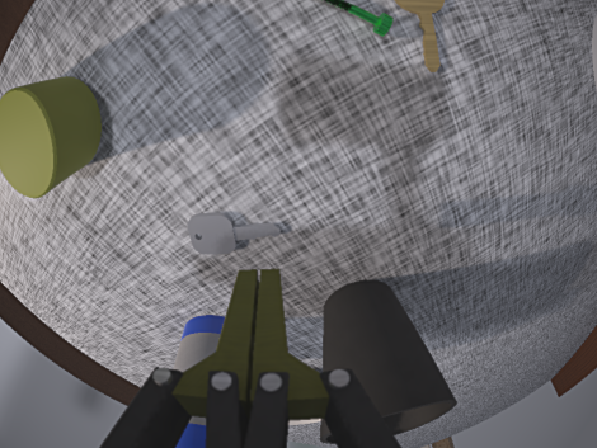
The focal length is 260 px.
<question>How far should you strafe to line up with the bolt @ (379, 22) in inches? A rough figure will do. Use a full sentence.</question>
<answer>I need to move sideways to line up with the bolt @ (379, 22), and the move is 2 inches to the right.</answer>
<question>How far should you strafe to line up with the cylinder @ (45, 133) in inches? A rough figure will do. Use a full sentence.</question>
<answer>The arm's lateral step to align the jaws with the cylinder @ (45, 133) is 3 inches to the left.</answer>
<question>For this image, determine the depth of the cup @ (382, 355). Answer in inches. A rough figure will do. Use a full sentence.</question>
<answer>The photo places the cup @ (382, 355) at a depth of 4 inches.</answer>
